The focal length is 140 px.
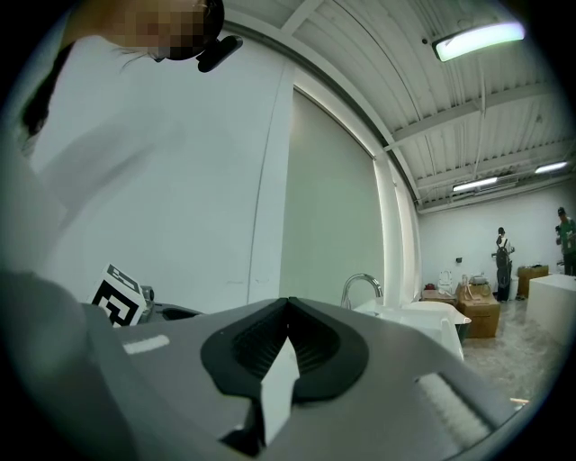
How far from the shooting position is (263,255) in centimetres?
36.9

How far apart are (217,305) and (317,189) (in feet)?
2.61

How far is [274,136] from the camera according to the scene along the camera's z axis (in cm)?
46.1

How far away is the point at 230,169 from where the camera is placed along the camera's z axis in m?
0.35

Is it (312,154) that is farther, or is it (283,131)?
(312,154)

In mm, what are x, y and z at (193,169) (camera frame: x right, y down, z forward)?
(-246, -153, 294)

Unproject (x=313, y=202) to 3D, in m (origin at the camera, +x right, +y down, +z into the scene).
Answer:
(0.153, -0.161, 0.805)

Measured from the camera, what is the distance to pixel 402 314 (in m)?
0.55

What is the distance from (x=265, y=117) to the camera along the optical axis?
0.45 metres

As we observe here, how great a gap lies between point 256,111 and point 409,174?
3060 mm

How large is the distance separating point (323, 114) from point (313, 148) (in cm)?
61.5

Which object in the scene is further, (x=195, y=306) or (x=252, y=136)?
(x=252, y=136)

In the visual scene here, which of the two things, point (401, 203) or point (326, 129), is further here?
point (401, 203)

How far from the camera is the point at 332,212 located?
0.90 metres

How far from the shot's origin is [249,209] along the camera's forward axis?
37.1 centimetres

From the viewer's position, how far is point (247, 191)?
375mm

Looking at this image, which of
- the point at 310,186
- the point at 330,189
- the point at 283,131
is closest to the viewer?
the point at 283,131

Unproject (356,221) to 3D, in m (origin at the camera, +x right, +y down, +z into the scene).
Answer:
(0.588, -0.067, 1.096)

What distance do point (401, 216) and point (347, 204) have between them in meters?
1.86

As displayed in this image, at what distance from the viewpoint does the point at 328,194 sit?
35.51 inches

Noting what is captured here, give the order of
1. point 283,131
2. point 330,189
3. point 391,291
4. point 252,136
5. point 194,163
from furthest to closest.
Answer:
point 391,291
point 330,189
point 283,131
point 252,136
point 194,163

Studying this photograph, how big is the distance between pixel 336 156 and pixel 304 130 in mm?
364

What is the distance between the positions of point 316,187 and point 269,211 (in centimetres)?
54.1
